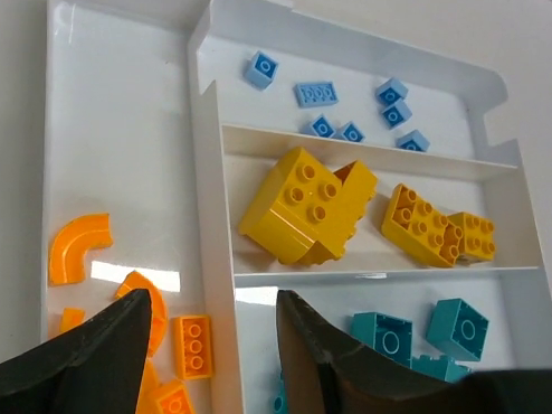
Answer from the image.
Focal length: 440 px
Seen from the wrist camera, is moving the orange brick at x=192, y=329 toward the orange curved lego at x=85, y=233 a move to the right or to the left?
(a) right
(b) left
(b) left
As seen in the frame, should the orange curved lego at x=85, y=233 be carried up or down to reach the orange brick at x=192, y=329?
(a) down
(b) up
(a) down
At a 0.03 m opening, is the orange brick at x=192, y=329 narrow enough for the gripper fingers?
(a) No
(b) Yes
(b) Yes
